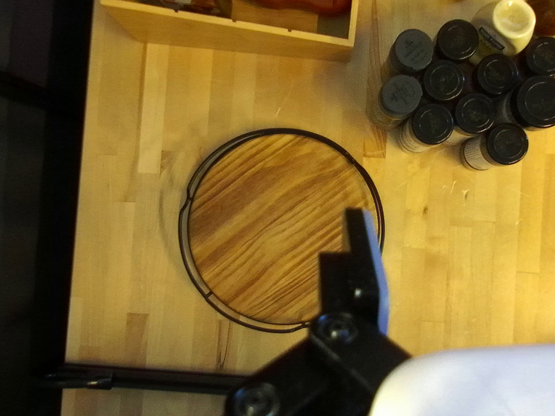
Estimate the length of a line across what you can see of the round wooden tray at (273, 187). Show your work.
True size: about 24.5 cm
Edge pixels: (204, 297), (343, 148)
Apparent size = sqrt((343 - 204)^2 + (297 - 148)^2) = 204 px
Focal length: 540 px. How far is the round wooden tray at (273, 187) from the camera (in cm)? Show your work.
Distance from the camera = focal length * true size / apparent size = 540 * 24.5 / 204 = 64.9 cm
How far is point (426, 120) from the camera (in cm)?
56.2
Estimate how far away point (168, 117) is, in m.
0.678
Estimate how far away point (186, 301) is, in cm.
67.2
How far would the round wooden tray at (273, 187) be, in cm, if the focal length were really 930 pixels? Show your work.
Distance from the camera = focal length * true size / apparent size = 930 * 24.5 / 204 = 111.7 cm
